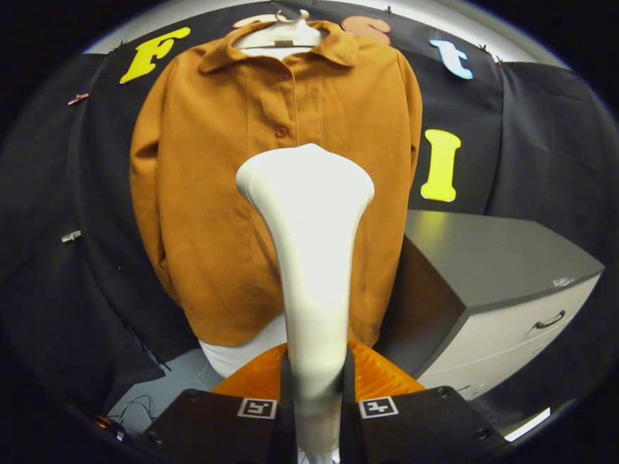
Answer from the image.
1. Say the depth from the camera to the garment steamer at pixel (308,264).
It's about 105 millimetres away.
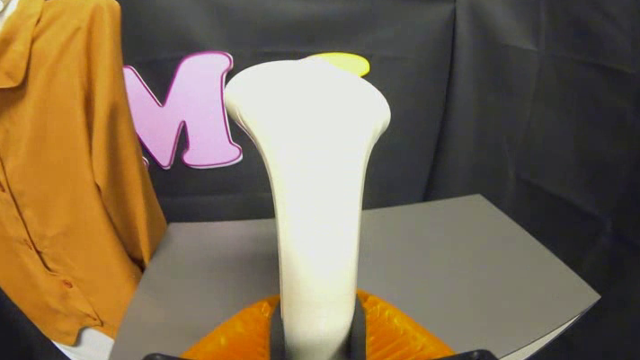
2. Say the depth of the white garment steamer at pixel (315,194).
It's about 113 millimetres away.
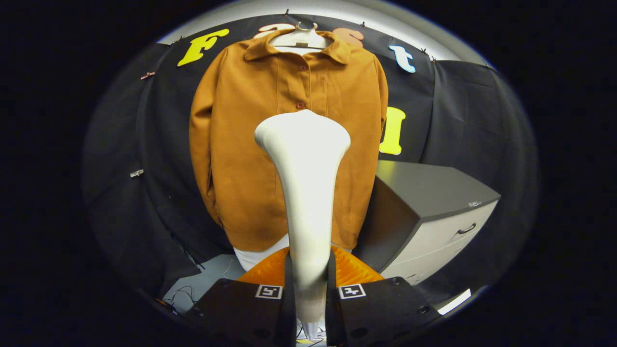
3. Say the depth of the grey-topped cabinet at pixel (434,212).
It's about 195 millimetres away.
